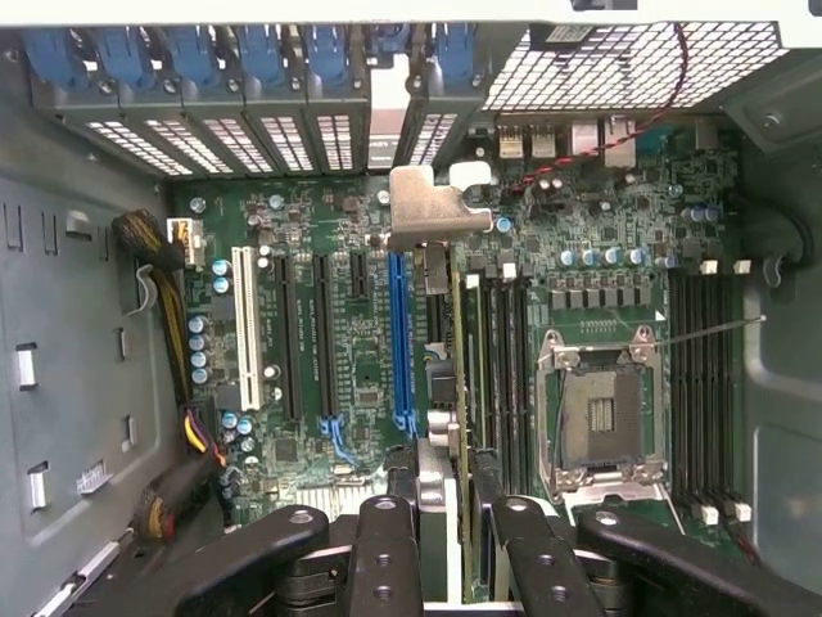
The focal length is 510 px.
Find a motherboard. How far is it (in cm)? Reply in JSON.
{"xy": [324, 333], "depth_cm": 27.8}
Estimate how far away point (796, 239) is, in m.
0.264
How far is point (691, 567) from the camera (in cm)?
8.6
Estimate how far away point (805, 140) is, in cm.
22.6
